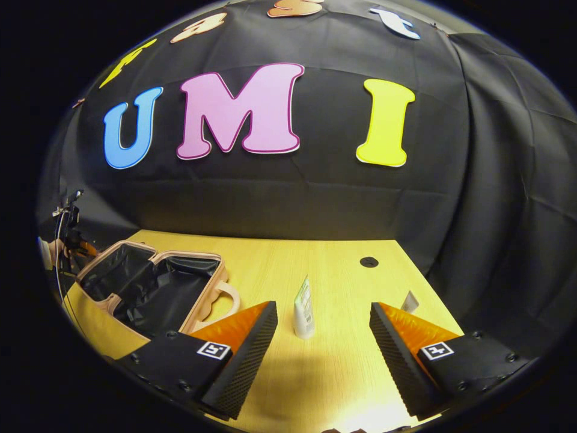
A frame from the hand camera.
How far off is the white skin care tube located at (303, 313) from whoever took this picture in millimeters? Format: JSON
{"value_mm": 235}

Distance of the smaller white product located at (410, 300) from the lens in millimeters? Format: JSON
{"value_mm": 225}

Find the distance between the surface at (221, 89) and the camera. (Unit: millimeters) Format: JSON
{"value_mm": 395}

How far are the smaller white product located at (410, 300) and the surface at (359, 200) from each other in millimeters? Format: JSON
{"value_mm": 377}

